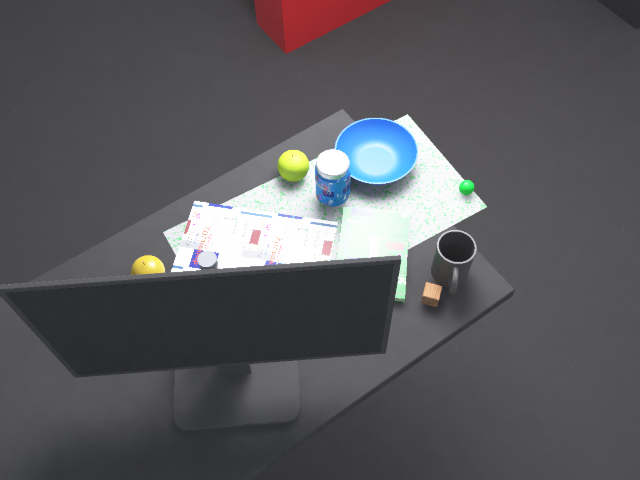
### Depth-wise, the monitor at (216, 330) or the jar at (332, 177): which comes first? Format: JSON
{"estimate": "monitor"}

### Figure out whether the bowl at (378, 150) or the cube at (431, 294) is nearer the camera. Format: JSON
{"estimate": "cube"}

### Hey, how wide's the jar at (332, 177)? Answer in feet. Format: JSON
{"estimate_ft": 0.2}

### how long is the jar at (332, 177)
Answer in feet. Format: JSON
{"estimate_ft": 0.4}

